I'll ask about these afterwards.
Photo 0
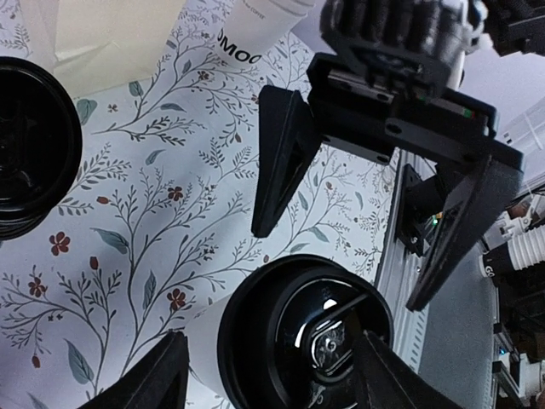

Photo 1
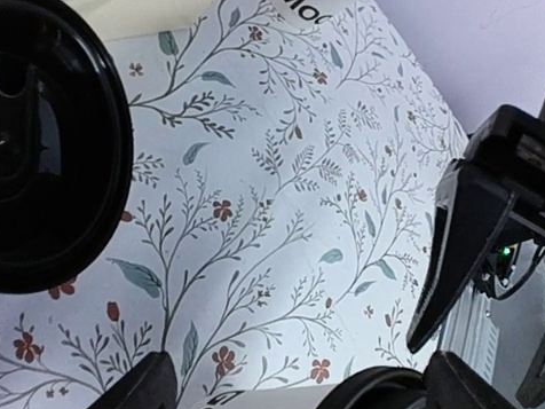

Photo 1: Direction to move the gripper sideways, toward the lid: left.
